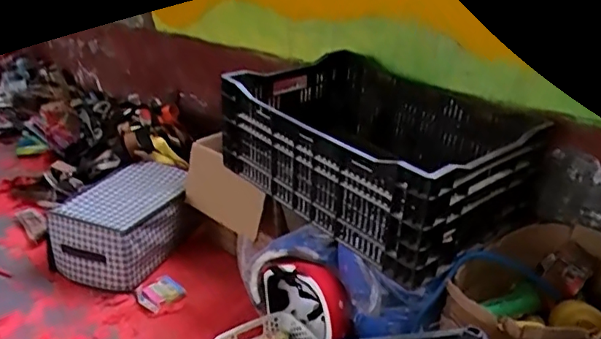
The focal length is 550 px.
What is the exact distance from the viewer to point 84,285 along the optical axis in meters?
1.49

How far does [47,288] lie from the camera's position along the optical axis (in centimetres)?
162.1

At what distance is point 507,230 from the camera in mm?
1147

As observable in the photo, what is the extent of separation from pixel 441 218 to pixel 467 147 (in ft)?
1.28

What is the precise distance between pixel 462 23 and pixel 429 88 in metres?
0.17

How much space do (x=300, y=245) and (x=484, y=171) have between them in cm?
43.9

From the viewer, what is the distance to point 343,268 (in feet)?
3.77

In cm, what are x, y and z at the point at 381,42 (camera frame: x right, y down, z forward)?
(21.3, -33.1, 144.1)

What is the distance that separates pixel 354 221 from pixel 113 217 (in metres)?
0.83

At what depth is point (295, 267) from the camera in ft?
3.93

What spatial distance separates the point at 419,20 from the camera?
4.154ft

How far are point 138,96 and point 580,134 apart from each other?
1.93m

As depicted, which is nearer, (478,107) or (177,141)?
(478,107)

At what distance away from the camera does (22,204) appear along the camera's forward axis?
2.06 metres

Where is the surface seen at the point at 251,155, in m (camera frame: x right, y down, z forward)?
(-0.112, -0.033, 1.276)

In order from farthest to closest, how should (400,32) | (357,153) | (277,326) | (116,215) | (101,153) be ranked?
(101,153)
(116,215)
(400,32)
(277,326)
(357,153)

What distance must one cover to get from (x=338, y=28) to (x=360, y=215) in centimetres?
68.7

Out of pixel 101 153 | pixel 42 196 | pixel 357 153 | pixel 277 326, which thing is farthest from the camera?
pixel 42 196

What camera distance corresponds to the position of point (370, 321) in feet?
3.59

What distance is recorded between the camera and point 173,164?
5.992 feet

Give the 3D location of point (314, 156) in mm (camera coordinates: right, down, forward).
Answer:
(28, -25, 1068)

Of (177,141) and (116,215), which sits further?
(177,141)

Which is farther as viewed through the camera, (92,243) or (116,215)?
(116,215)
